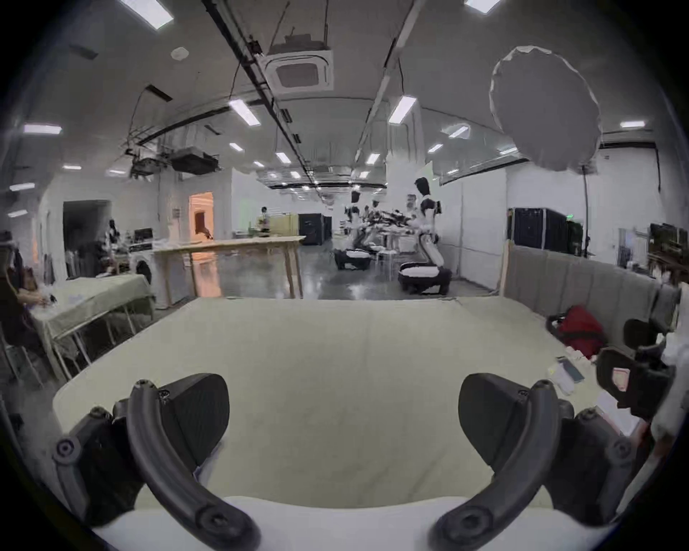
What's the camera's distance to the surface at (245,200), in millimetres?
6733 millimetres

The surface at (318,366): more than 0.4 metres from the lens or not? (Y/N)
Y

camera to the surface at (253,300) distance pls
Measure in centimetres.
109.4 centimetres

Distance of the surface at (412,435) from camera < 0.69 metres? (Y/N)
Y

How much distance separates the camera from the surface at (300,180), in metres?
7.486 metres

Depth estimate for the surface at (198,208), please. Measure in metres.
5.953 metres

